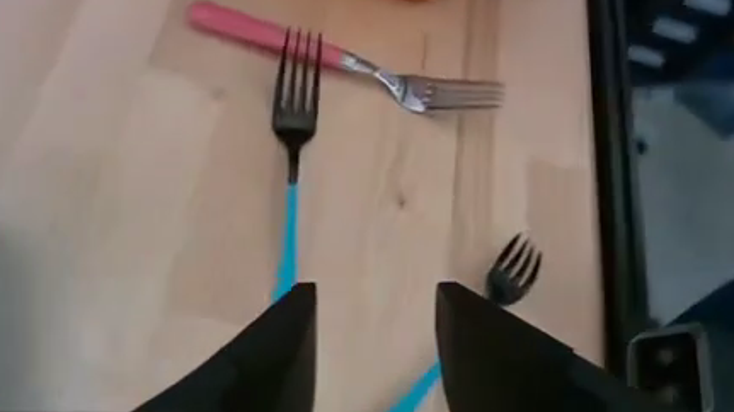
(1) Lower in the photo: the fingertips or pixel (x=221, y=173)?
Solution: the fingertips
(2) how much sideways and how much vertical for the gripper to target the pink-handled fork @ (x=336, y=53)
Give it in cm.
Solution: 0.3 to the left, 3.0 up
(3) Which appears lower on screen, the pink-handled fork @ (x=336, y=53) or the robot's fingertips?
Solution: the robot's fingertips
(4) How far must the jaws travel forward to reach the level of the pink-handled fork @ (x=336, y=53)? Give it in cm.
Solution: 24.7
